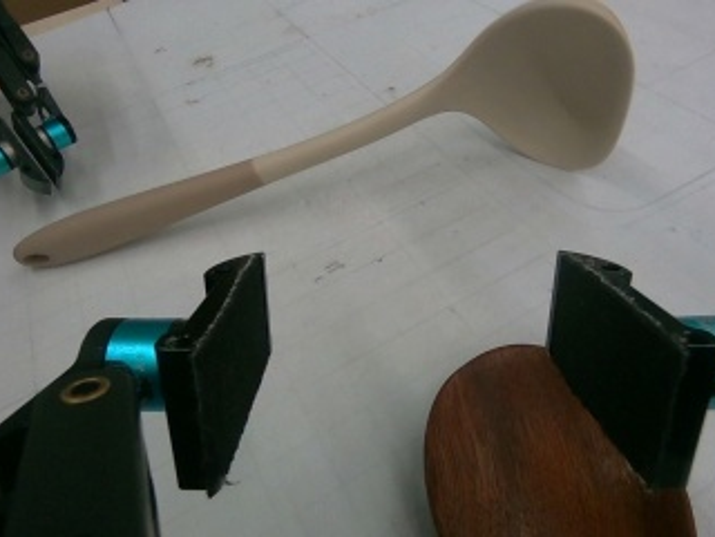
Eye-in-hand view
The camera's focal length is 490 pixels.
The distance from the camera to the dark wooden spoon at [544, 459] comes out to 0.14 m.
A string stretched from the point at [280, 379] to the point at [36, 189] would measure 0.18 m.
Along the camera's viewing axis, the point at [307, 213] is 0.24 m out.
Subtracting the depth of the point at [280, 379] from that of the point at [300, 204] gives 0.06 m.
The distance of the point at [307, 213] from the dark wooden spoon at [544, 459] is about 0.15 m.
The segment joining the point at [546, 83] and the point at [559, 468] has a length of 0.16 m.
